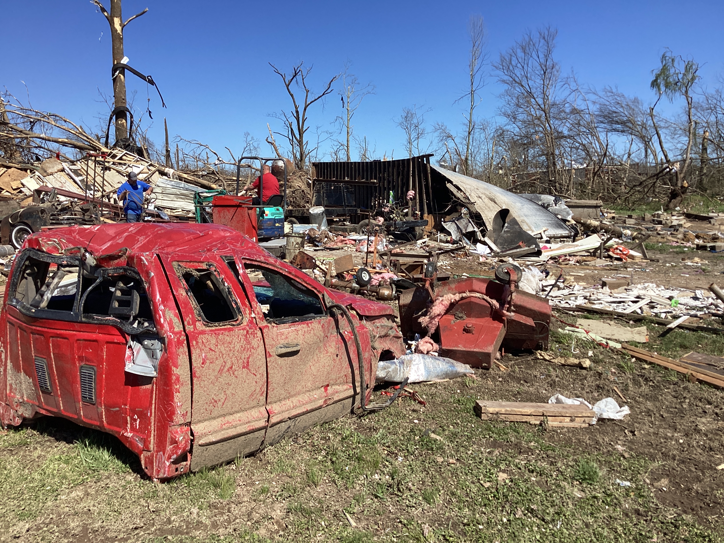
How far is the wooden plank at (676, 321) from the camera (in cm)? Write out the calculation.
Edge pixels: (667, 328), (688, 315)
Real size ≈ 37.6 cm
Apparent size = √((688 − 667)² + (328 − 315)²) = 25 px
Focal length ≈ 510 px
Depth = focal length × real size ÷ apparent size = 510 × 37.6 ÷ 25 = 767.0 cm
